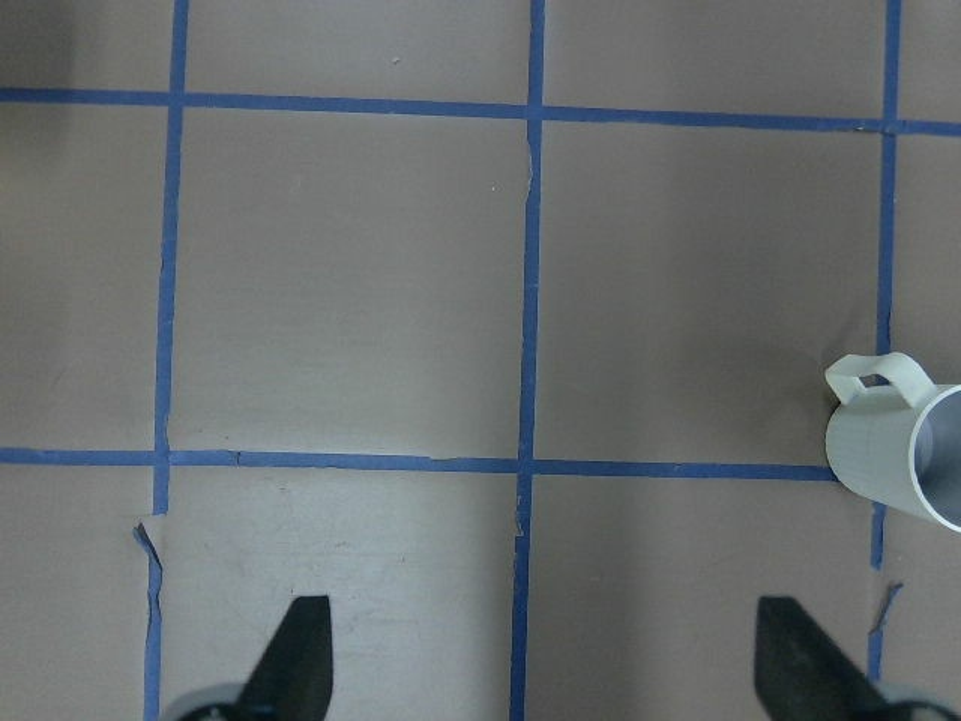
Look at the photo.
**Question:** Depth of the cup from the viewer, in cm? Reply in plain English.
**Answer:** From the look of it, the cup is 39.6 centimeters from the camera.

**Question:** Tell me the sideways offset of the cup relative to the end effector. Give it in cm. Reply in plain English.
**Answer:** The left-right offset of the cup with respect to the end effector is 21.8 centimeters right.

